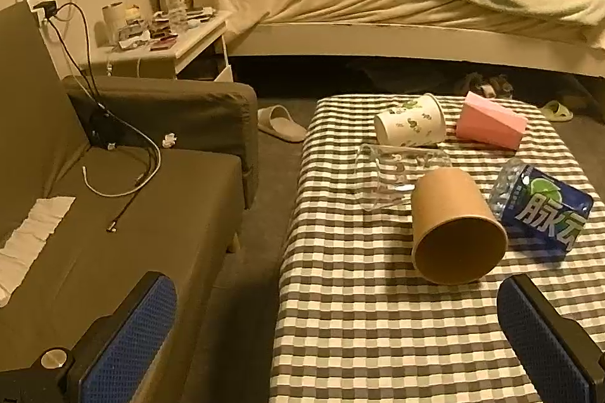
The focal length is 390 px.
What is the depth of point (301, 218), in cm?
42.4
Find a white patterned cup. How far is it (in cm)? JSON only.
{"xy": [419, 121], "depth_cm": 49.4}
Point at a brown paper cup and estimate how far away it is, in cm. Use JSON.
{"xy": [461, 241], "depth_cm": 37.3}
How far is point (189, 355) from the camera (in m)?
0.591
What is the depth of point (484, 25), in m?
1.405
